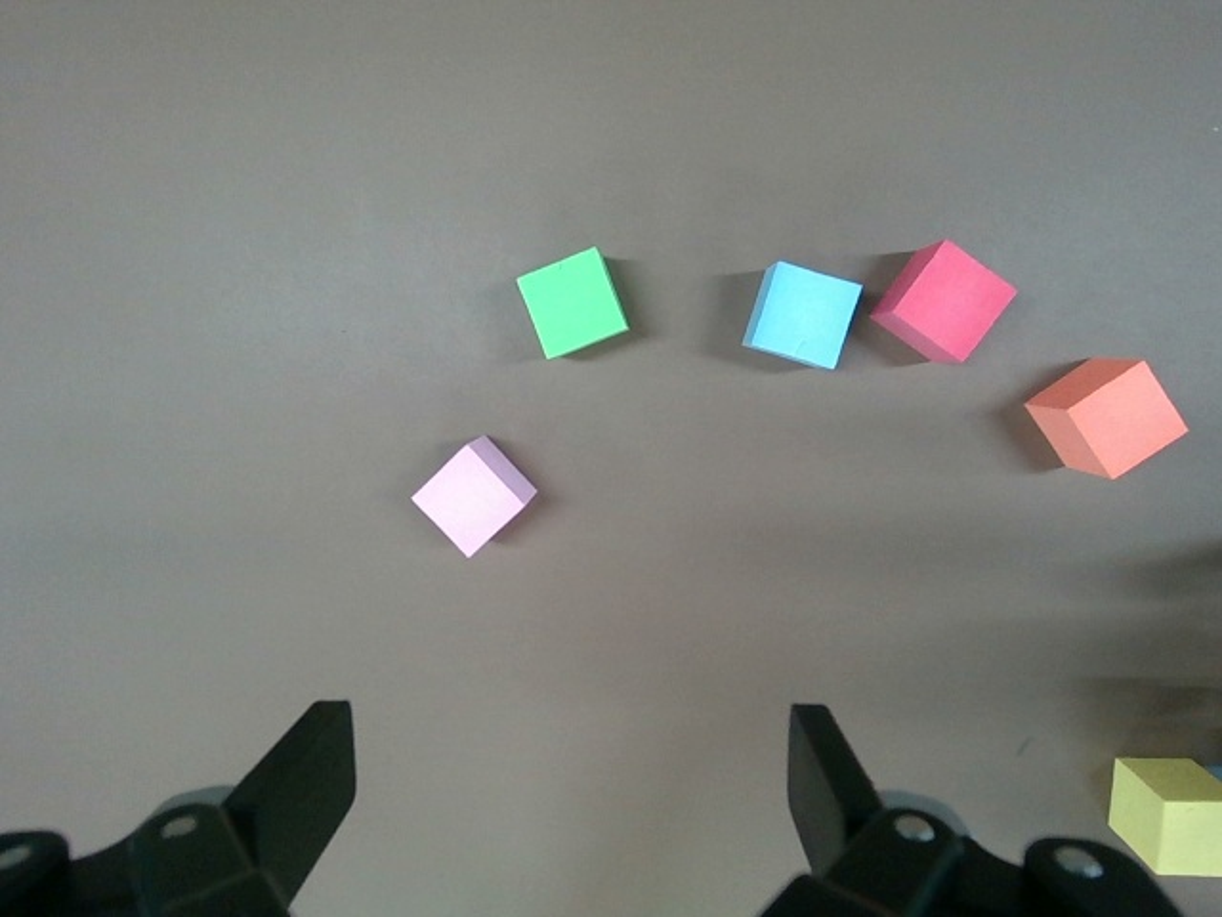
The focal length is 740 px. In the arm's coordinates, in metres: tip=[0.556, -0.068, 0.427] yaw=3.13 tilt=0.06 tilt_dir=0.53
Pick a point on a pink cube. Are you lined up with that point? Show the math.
Pink cube: pixel (944, 300)
Where the gripper would land: (632, 480)
Error right in the image: about 0.217 m
Error up in the image: about 0.130 m
Image right, in the arm's axes = (cos(yaw), sin(yaw)) = (cos(3.13), sin(3.13)) = (-1.000, 0.012)
Image up, in the arm's axes = (-sin(yaw), cos(yaw)) = (-0.012, -1.000)
Move = error right * image right + error up * image up = 0.217 * (-1.000, 0.012) + 0.130 * (-0.012, -1.000) = (-0.219, -0.127) m
New position = tip + move = (0.556, -0.068) + (-0.219, -0.127) = (0.337, -0.195) m
Distance to move = sqrt((-0.219)^2 + (-0.127)^2) = 0.253 m
Lined up (within 0.02 m)? 0.253 >= 0.02, so no
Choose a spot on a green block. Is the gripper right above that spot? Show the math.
Green block: pixel (569, 297)
Where the gripper would land: (632, 480)
Error right in the image: about -0.040 m
Error up in the image: about 0.138 m
Image right, in the arm's axes = (cos(yaw), sin(yaw)) = (cos(3.13), sin(3.13)) = (-1.000, 0.012)
Image up, in the arm's axes = (-sin(yaw), cos(yaw)) = (-0.012, -1.000)
Move = error right * image right + error up * image up = -0.040 * (-1.000, 0.012) + 0.138 * (-0.012, -1.000) = (0.038, -0.138) m
New position = tip + move = (0.556, -0.068) + (0.038, -0.138) = (0.594, -0.206) m
Distance to move = sqrt(0.038^2 + (-0.138)^2) = 0.143 m
Lined up (within 0.02 m)? 0.143 >= 0.02, so no
